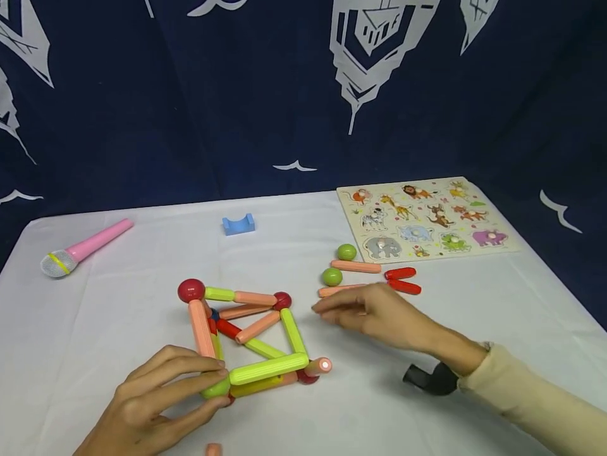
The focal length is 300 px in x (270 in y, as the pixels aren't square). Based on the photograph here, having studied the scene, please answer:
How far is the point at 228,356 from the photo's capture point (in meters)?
0.436

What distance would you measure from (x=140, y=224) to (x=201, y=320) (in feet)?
1.200

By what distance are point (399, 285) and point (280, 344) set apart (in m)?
0.231

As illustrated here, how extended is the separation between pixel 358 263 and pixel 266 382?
28.1 centimetres

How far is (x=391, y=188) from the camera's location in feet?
2.347

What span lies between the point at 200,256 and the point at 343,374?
1.069ft

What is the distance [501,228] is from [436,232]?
125 millimetres

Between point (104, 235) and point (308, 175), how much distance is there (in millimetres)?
436

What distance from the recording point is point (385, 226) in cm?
63.9

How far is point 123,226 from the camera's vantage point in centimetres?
56.8

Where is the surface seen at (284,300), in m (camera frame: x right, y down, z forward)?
(-0.033, 0.129, 0.487)

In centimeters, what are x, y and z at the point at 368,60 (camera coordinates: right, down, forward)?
(9.1, -26.7, 45.1)

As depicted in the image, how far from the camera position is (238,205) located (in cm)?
65.2

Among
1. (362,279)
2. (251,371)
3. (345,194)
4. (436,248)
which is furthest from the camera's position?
(345,194)

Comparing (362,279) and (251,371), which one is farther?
(362,279)

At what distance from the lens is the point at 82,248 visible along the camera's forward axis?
1.674ft

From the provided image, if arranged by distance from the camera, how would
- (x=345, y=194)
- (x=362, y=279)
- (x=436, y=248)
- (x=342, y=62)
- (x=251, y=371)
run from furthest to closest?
(x=345, y=194), (x=436, y=248), (x=362, y=279), (x=342, y=62), (x=251, y=371)

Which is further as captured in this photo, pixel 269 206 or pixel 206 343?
pixel 269 206

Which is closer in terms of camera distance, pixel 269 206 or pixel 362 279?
pixel 362 279

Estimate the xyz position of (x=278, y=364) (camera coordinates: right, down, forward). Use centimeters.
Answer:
(-2.7, 16.2, 32.0)

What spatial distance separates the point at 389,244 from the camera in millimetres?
607

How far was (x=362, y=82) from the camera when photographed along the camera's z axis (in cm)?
47.8

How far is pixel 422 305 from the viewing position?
0.521 metres
